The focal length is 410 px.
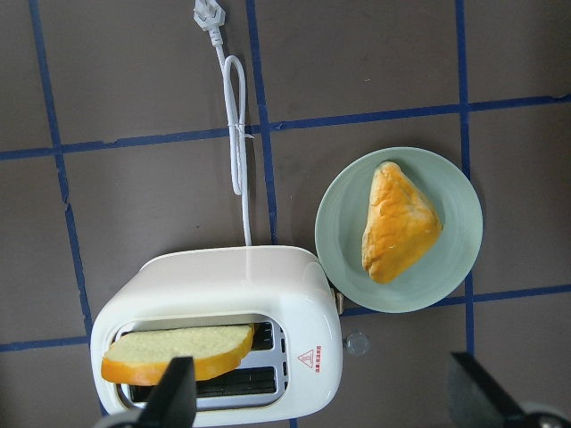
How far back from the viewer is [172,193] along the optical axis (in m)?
0.498

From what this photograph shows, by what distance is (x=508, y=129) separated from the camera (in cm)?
49.5

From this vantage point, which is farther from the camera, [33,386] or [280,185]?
[33,386]

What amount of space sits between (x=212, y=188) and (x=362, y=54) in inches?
9.29

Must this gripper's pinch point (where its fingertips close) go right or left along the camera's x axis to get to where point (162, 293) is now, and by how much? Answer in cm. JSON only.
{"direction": "left", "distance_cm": 12.4}

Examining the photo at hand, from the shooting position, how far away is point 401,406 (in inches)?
21.56

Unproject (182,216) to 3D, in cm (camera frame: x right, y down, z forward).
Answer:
(-13.2, 0.6, 50.2)

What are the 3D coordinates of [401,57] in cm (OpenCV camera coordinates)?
(12.9, -17.9, 48.0)

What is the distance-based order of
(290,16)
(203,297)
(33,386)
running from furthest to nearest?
(33,386)
(290,16)
(203,297)

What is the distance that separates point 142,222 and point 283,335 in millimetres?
244

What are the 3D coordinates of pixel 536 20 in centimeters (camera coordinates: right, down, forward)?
(28.6, -22.2, 47.6)

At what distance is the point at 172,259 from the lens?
1.556ft

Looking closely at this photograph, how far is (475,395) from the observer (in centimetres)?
12.3

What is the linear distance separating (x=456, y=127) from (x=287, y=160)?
0.675ft

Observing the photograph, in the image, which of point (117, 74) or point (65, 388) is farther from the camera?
point (65, 388)

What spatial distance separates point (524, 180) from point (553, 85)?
0.117 m

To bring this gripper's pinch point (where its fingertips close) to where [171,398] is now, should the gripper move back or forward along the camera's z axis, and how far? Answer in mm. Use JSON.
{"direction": "back", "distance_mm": 43}

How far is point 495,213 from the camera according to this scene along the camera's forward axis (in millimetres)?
511

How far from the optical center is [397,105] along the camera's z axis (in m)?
0.488

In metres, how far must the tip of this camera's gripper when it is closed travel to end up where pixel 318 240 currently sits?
0.328

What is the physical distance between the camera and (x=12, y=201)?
495 millimetres

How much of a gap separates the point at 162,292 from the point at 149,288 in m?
0.023

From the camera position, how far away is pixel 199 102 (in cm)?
48.2

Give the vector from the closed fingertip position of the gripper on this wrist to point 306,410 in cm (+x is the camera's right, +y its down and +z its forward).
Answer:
(0.3, 11.8, 20.8)

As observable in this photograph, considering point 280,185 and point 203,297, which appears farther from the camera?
point 280,185

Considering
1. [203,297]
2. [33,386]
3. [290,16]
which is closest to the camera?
[203,297]

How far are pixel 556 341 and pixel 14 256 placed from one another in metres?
0.700
